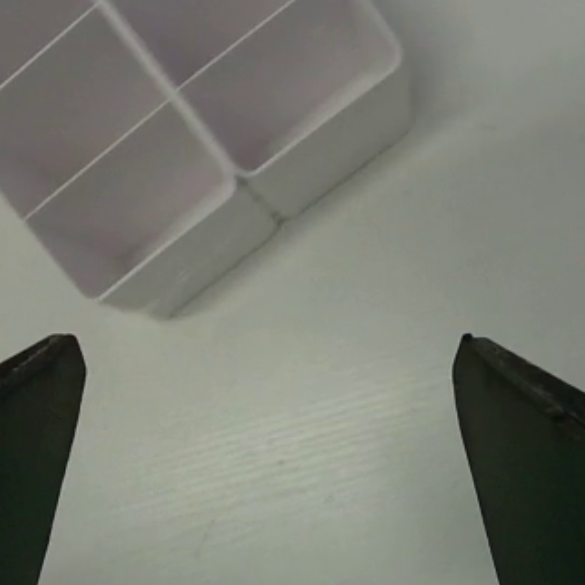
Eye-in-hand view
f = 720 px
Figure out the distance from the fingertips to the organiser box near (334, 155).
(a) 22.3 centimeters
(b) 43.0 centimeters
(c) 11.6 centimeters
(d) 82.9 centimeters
a
